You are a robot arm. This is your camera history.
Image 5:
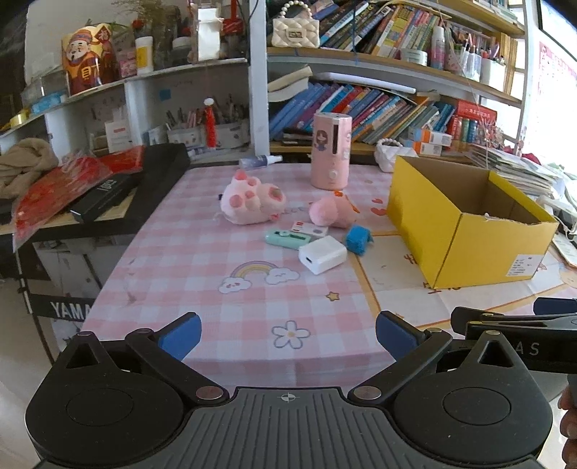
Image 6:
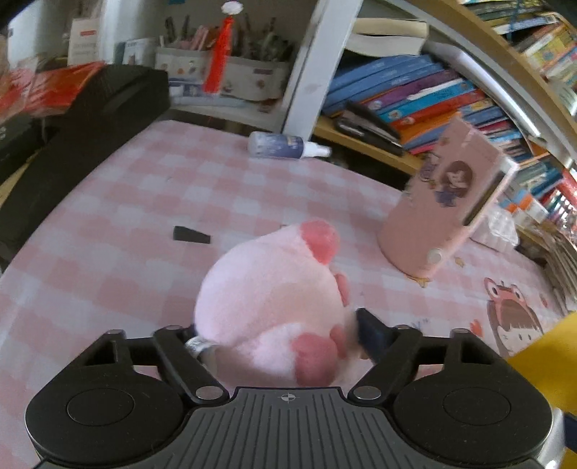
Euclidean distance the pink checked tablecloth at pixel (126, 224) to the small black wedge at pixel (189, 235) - 6.1 cm
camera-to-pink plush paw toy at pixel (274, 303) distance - 10.3 cm
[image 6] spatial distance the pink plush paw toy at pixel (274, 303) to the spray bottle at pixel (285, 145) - 28.3 cm
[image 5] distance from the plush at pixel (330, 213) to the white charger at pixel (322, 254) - 9.5 cm
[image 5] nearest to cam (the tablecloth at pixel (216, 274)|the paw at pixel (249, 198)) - the tablecloth
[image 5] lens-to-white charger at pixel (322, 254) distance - 35.3 cm
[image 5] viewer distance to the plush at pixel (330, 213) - 42.0 cm
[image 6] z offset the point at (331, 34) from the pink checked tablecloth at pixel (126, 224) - 5.6 cm
